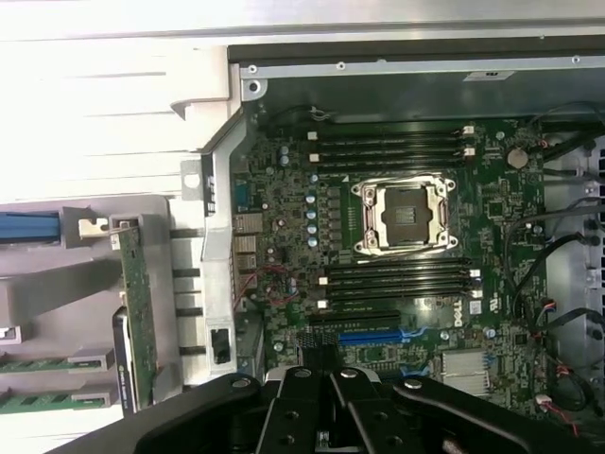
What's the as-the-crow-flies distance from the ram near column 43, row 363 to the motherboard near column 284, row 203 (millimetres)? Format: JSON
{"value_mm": 280}

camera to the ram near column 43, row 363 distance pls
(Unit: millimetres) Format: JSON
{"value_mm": 356}

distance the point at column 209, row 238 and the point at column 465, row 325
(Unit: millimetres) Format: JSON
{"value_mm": 278}

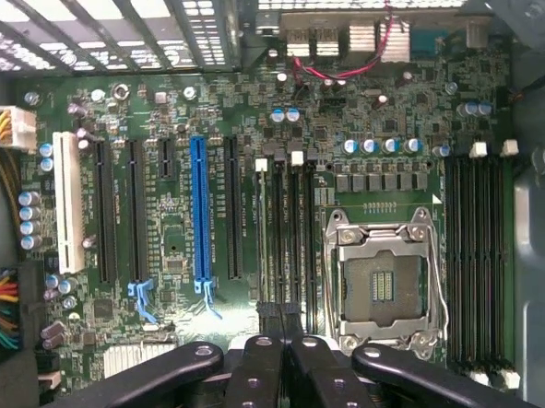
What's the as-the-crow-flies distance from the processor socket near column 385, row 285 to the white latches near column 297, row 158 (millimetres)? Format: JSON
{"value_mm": 103}

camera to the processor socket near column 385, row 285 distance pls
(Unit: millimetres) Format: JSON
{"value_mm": 240}

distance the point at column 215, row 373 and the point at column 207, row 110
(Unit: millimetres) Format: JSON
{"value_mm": 174}

